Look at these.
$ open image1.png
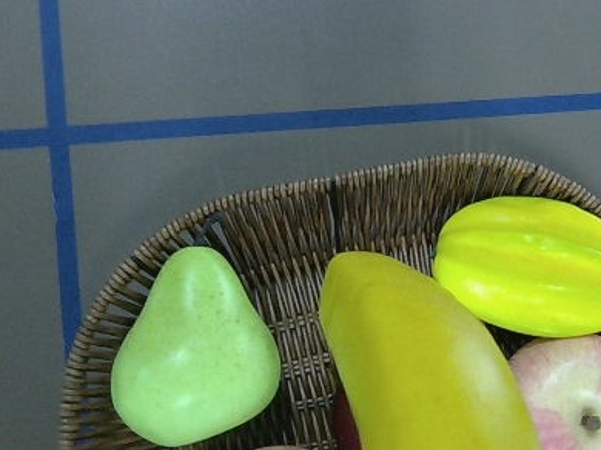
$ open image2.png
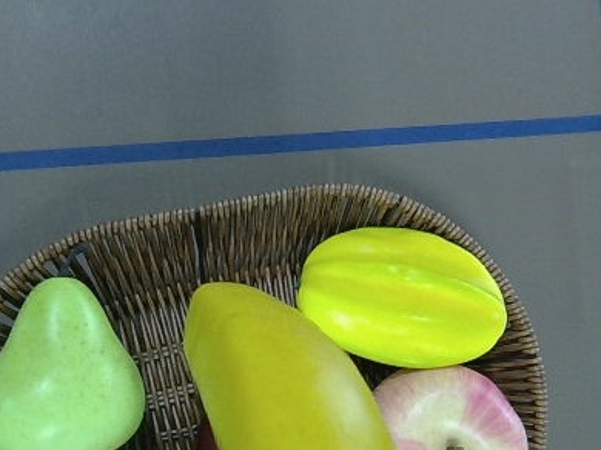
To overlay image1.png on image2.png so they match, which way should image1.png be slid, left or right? left
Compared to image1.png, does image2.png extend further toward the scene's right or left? right
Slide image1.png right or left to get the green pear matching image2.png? left
